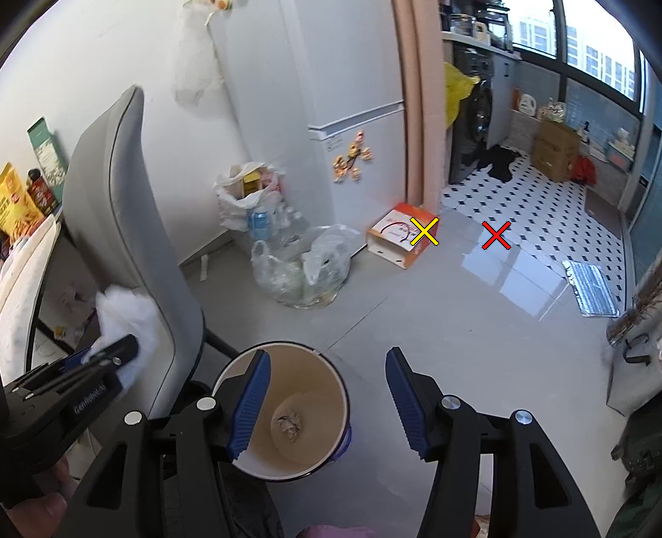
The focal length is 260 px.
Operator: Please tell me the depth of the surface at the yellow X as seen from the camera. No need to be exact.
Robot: 1019 millimetres.
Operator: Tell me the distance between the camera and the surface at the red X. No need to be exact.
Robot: 1104 millimetres.
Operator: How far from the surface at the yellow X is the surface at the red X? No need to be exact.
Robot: 447 millimetres.
